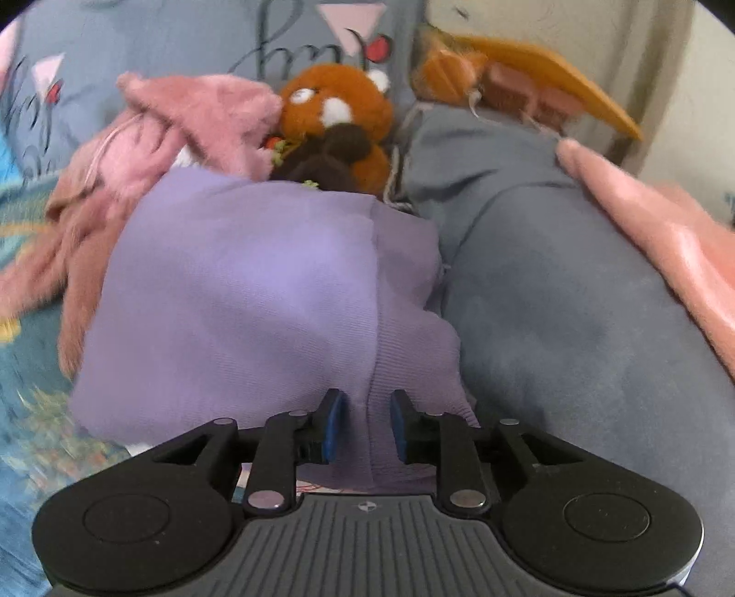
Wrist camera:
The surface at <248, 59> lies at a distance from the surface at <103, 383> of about 0.488 m.
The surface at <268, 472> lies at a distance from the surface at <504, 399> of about 0.153 m.
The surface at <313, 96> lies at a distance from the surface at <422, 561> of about 0.416 m.
